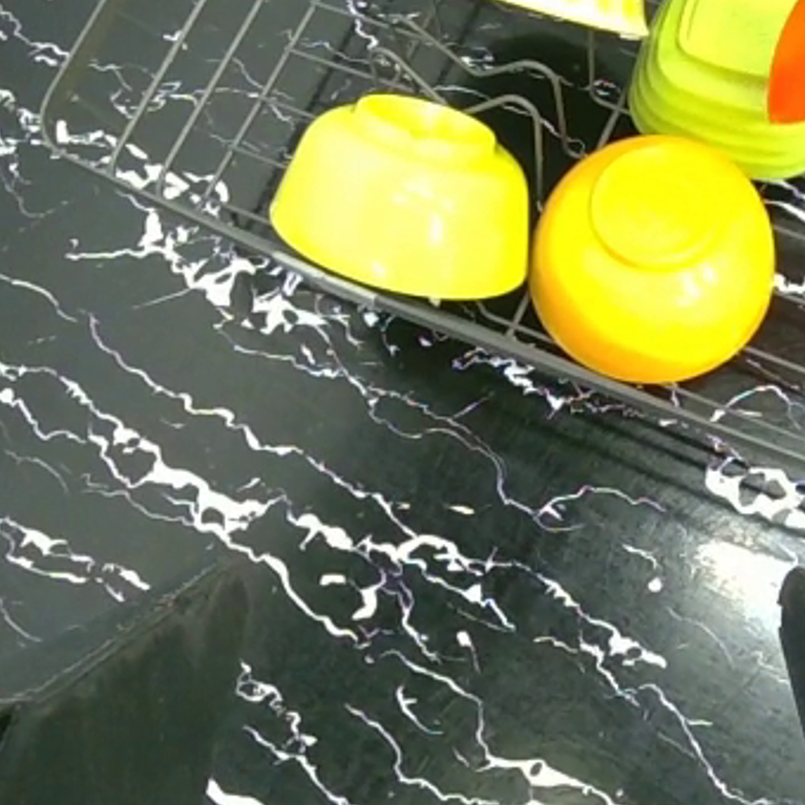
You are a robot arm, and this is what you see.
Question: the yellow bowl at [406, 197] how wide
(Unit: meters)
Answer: 0.099

